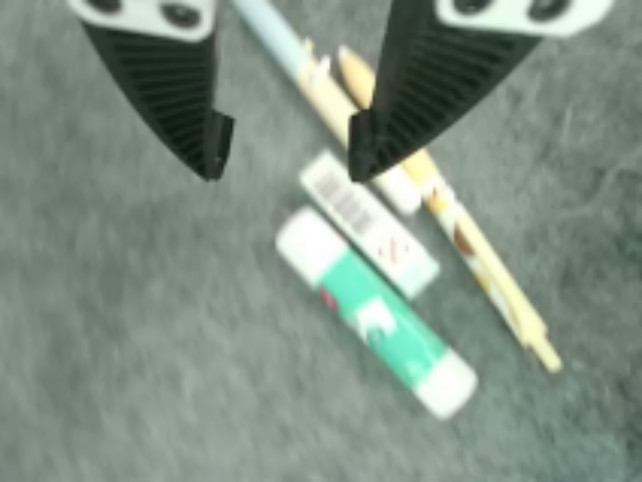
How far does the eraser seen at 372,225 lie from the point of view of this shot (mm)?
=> 166 mm.
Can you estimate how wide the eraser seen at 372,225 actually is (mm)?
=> 18 mm.
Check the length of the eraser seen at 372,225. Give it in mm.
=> 67 mm.
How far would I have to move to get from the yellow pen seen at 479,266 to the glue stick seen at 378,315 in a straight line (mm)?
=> 43 mm.
